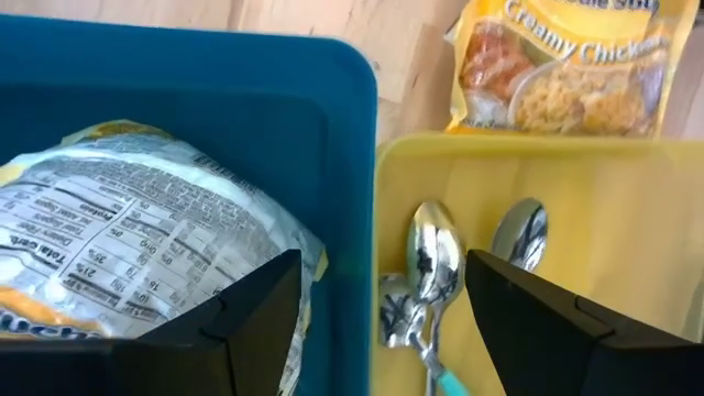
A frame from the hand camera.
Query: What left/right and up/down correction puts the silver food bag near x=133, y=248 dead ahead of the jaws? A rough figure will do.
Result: left by 8 centimeters, then up by 1 centimeter
